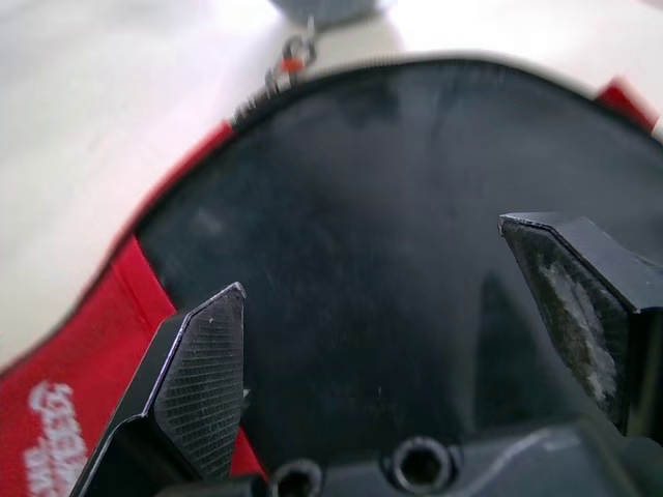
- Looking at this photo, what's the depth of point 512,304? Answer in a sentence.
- Relative to the camera, point 512,304 sits at a depth of 3.9 in.
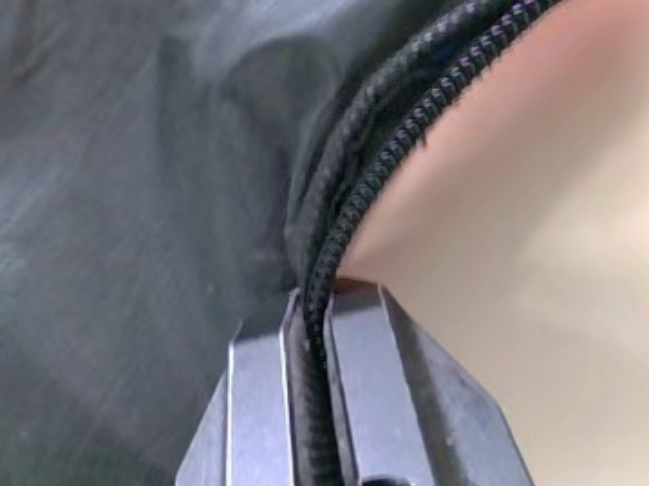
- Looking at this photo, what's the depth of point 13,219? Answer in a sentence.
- Relative to the camera, point 13,219 sits at a depth of 4.6 in.
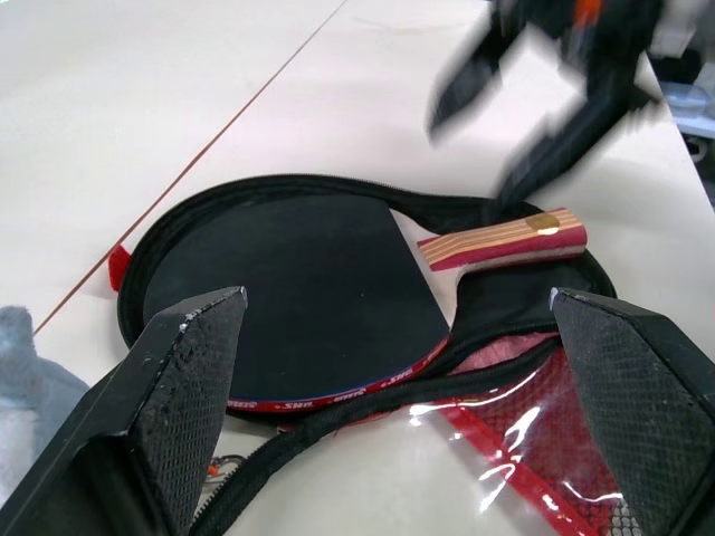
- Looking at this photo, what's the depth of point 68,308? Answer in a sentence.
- Relative to the camera, point 68,308 sits at a depth of 9.3 in.
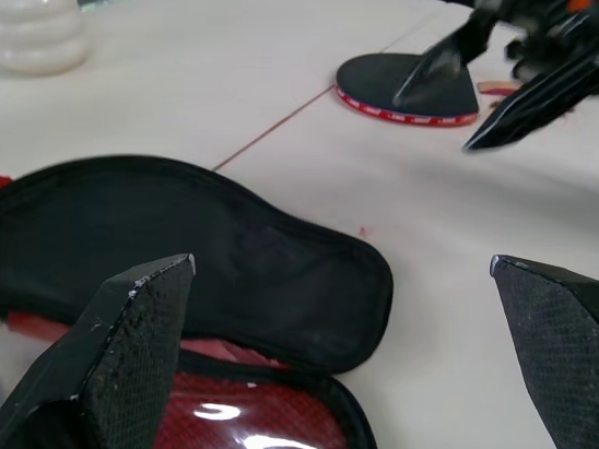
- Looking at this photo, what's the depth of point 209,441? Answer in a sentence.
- Relative to the camera, point 209,441 sits at a depth of 8.0 in.
